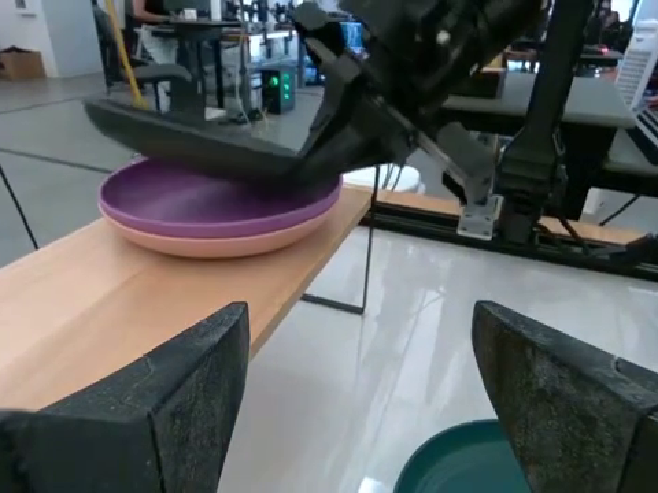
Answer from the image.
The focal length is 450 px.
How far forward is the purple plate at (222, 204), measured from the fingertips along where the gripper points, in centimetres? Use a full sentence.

The approach-axis offset between the TCP and the purple plate at (222, 204) is 25.9 centimetres.

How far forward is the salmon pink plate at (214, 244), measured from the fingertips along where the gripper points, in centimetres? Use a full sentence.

The approach-axis offset between the TCP and the salmon pink plate at (214, 244) is 17.9 centimetres.

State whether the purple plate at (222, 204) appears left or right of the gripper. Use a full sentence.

Relative to the end effector, the purple plate at (222, 204) falls on the left.

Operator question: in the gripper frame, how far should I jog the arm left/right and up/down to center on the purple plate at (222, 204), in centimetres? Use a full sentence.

The alignment correction needed for the purple plate at (222, 204) in the end effector's frame is 9.1 centimetres to the left and 3.4 centimetres down.

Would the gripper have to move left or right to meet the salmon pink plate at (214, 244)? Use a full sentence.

Horizontally, the salmon pink plate at (214, 244) is offset from the gripper to the left.

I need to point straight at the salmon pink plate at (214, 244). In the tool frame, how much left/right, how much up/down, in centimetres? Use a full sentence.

To center the salmon pink plate at (214, 244) on the tool axis, the gripper moves 8.0 centimetres to the left and 4.1 centimetres down.

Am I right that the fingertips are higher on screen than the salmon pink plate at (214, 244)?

No.

